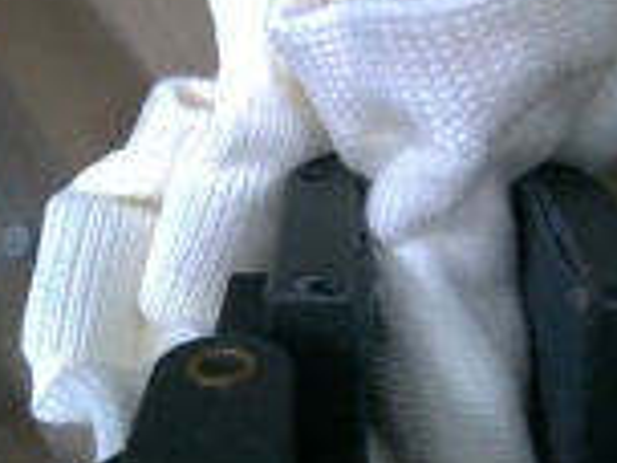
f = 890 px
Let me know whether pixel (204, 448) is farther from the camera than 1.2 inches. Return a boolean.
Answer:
True
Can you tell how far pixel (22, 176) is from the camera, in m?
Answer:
0.123 meters
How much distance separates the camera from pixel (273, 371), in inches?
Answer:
2.6 inches
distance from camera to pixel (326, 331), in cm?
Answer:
7.1 centimeters
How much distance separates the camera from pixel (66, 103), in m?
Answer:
0.159 meters
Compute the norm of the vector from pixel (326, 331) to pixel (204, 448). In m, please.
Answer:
0.016 meters
